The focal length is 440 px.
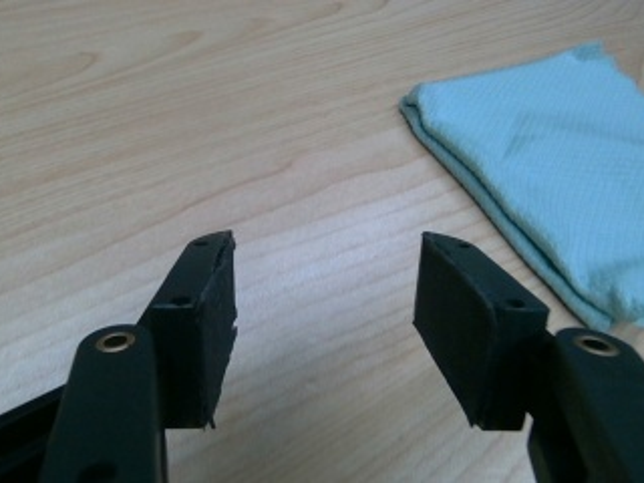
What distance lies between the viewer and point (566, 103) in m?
0.219

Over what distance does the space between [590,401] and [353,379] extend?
78 millimetres

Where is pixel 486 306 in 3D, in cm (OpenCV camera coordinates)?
(2.7, 1.1, 7.4)

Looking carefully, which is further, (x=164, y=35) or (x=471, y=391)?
(x=164, y=35)

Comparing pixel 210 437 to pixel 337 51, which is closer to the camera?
pixel 210 437

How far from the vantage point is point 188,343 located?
0.231 ft

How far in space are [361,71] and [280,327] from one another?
137 millimetres

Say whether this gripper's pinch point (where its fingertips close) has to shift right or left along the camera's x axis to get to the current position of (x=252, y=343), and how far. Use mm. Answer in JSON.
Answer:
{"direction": "left", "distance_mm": 20}

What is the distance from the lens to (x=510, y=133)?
200 millimetres

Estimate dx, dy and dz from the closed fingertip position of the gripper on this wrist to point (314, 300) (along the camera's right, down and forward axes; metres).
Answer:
(-0.002, 0.011, 0.026)

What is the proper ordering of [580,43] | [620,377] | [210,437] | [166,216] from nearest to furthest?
[620,377]
[210,437]
[166,216]
[580,43]

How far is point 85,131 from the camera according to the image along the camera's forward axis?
16.2 centimetres

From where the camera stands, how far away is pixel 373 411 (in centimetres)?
12.4

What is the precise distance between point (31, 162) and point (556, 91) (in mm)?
235

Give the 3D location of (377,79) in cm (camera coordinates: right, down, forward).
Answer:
(2.6, -7.7, 21.0)

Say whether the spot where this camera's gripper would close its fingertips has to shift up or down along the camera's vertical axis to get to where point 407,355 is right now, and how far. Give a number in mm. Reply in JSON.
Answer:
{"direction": "down", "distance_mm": 27}

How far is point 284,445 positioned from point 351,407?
2.1 cm

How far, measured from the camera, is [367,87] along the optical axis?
206mm

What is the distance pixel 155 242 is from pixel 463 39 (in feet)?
0.656

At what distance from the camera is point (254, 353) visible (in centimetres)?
12.7

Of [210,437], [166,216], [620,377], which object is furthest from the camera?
[166,216]

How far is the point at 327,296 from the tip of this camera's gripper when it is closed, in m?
0.029

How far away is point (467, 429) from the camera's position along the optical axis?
0.414 ft

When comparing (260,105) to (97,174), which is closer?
(97,174)

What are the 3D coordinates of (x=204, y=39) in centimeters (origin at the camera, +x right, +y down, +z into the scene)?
(-5.7, -9.8, 20.7)

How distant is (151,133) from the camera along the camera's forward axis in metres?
0.167

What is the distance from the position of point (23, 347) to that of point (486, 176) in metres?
0.169
